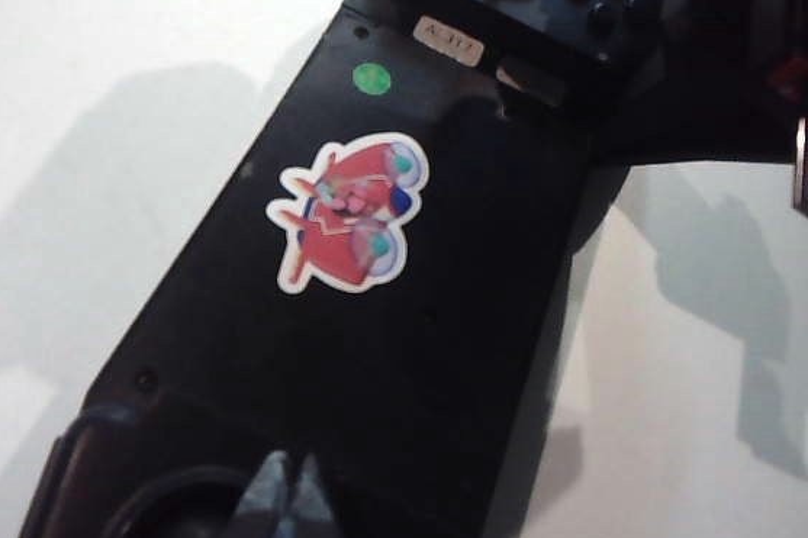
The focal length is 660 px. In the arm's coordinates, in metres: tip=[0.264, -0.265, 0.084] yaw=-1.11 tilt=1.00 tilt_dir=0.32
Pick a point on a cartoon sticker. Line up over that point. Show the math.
Cartoon sticker: pixel (359, 195)
Going straight down, the gripper lands at: (255, 515)
Gap right in the image ~ 0.016 m
Gap up in the image ~ 0.068 m
Image right, in the arm's axes = (cos(yaw), sin(yaw)) = (cos(-1.11), sin(-1.11)) = (0.445, -0.896)
Image up, in the arm's axes = (-sin(yaw), cos(yaw)) = (0.896, 0.445)
Move = gap right * image right + gap up * image up = 0.016 * (0.445, -0.896) + 0.068 * (0.896, 0.445) = (0.068, 0.016) m
New position = tip + move = (0.264, -0.265) + (0.068, 0.016) = (0.332, -0.249) m
Length of the move = sqrt(0.068**2 + 0.016**2) = 0.070 m
Lined up to begin with (within 0.02 m)? 0.070 >= 0.02, so no
